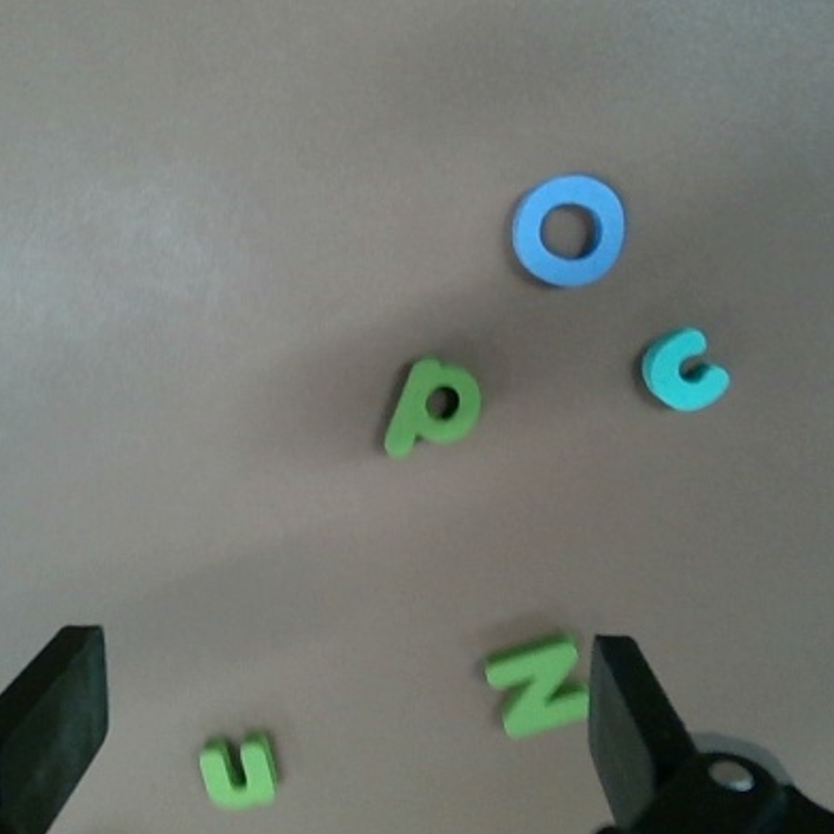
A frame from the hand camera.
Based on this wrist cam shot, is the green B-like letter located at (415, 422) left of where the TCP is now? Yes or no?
No.
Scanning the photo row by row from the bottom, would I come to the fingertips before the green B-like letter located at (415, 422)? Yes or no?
Yes.
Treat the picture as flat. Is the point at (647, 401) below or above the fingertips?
In the picture, the point at (647, 401) is above the fingertips.
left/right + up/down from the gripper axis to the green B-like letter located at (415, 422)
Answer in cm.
Shift 1.5 centimeters right and 3.5 centimeters up.
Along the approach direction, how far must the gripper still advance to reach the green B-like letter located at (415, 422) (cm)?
I'd say 9.7 centimeters.
